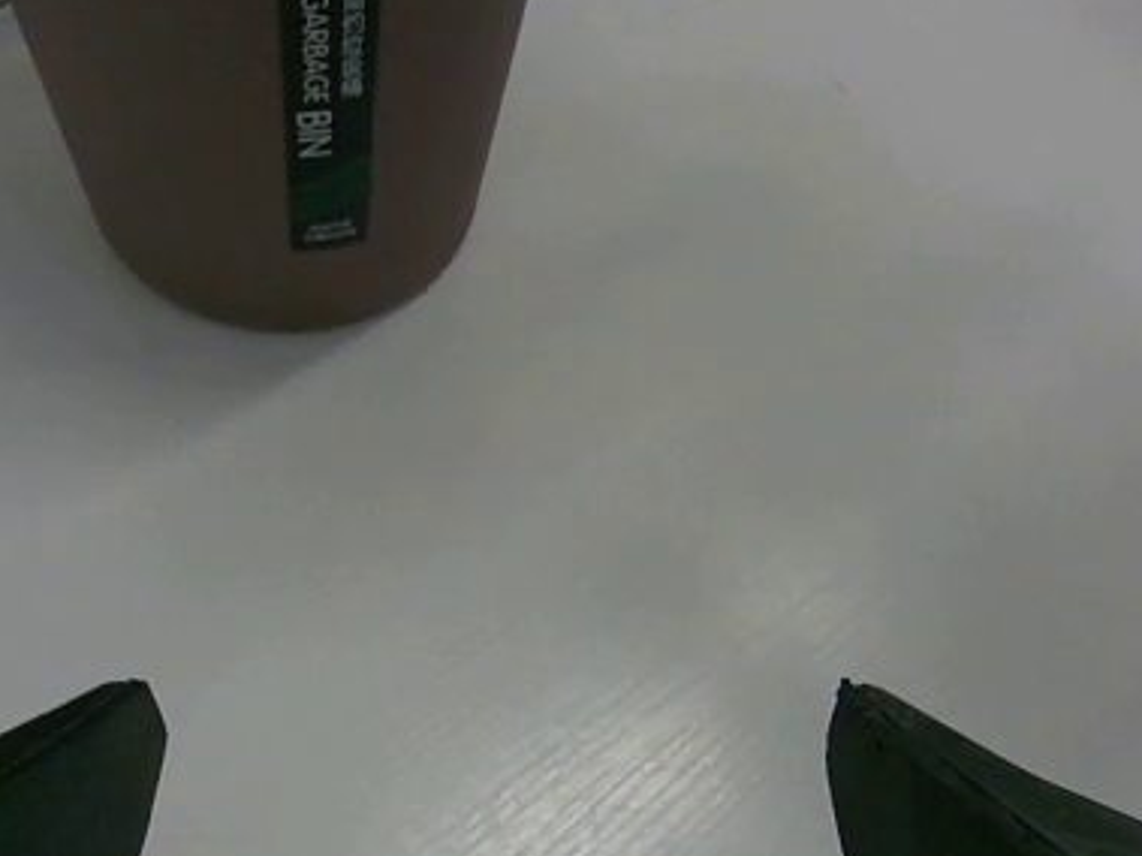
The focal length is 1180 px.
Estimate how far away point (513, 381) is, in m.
0.47
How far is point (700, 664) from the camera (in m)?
0.43
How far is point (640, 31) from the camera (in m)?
0.56
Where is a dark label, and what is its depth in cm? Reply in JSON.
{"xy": [332, 7], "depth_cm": 31.7}
